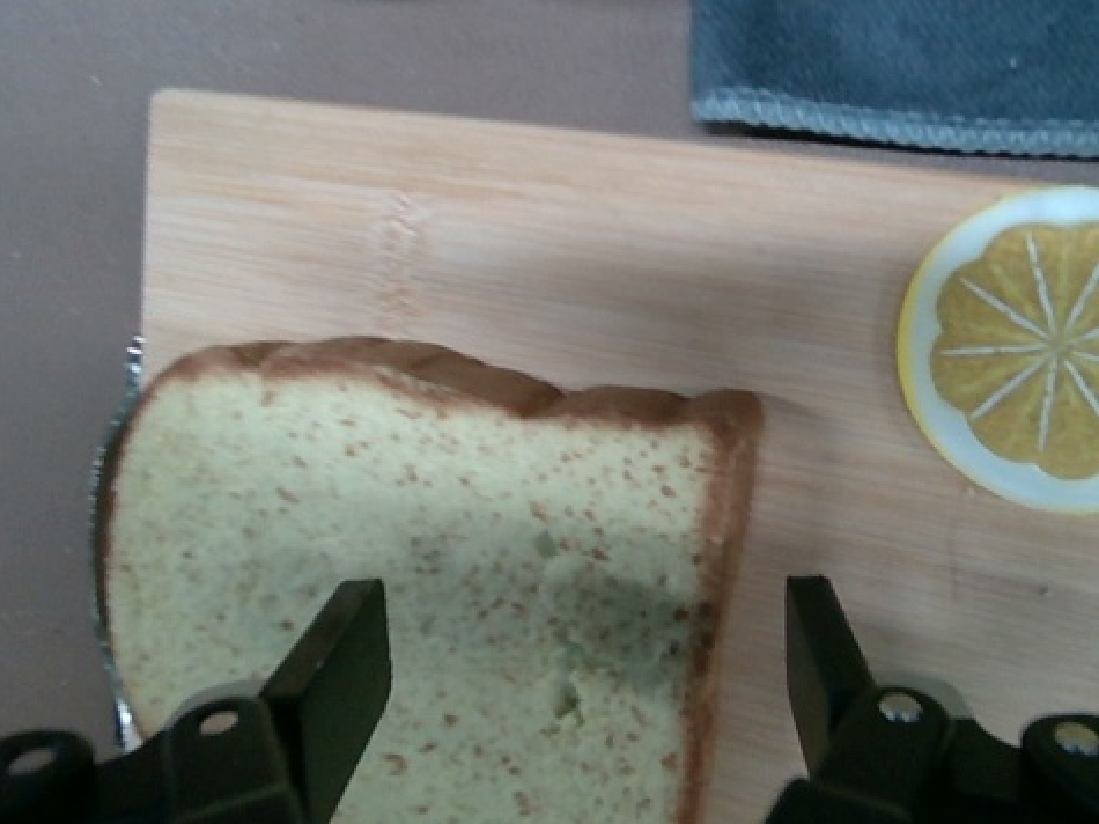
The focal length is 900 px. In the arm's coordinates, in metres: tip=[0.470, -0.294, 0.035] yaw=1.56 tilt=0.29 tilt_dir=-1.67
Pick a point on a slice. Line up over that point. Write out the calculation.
Slice: pixel (551, 533)
Where the gripper would land: (601, 588)
Gap right in the picture ≈ -0.010 m
Gap up in the picture ≈ 0.010 m
Picture right, in the arm's axes = (cos(yaw), sin(yaw)) = (cos(1.56), sin(1.56)) = (0.011, 1.000)
Picture up, in the arm's axes = (-sin(yaw), cos(yaw)) = (-1.000, 0.011)
Move = gap right × picture right + gap up × picture up = -0.010 × (0.011, 1.000) + 0.010 × (-1.000, 0.011) = (-0.010, -0.010) m
Goal = tip + move = (0.470, -0.294) + (-0.010, -0.010) = (0.460, -0.304) m
Length of the move = √((-0.010)² + (-0.010)²) = 0.014 m
Already lined up (within 0.02 m)? 0.014 < 0.02, so yes
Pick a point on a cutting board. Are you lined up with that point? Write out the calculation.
Cutting board: pixel (572, 255)
Where the gripper would land: (601, 588)
Gap right in the picture ≈ -0.011 m
Gap up in the picture ≈ 0.063 m
Picture right, in the arm's axes = (cos(yaw), sin(yaw)) = (cos(1.56), sin(1.56)) = (0.011, 1.000)
Picture up, in the arm's axes = (-sin(yaw), cos(yaw)) = (-1.000, 0.011)
Move = gap right × picture right + gap up × picture up = -0.011 × (0.011, 1.000) + 0.063 × (-1.000, 0.011) = (-0.063, -0.010) m
Goal = tip + move = (0.470, -0.294) + (-0.063, -0.010) = (0.407, -0.304) m
Length of the move = √((-0.063)² + (-0.010)²) = 0.064 m
Lined up (within 0.02 m)? 0.064 ≥ 0.02, so no
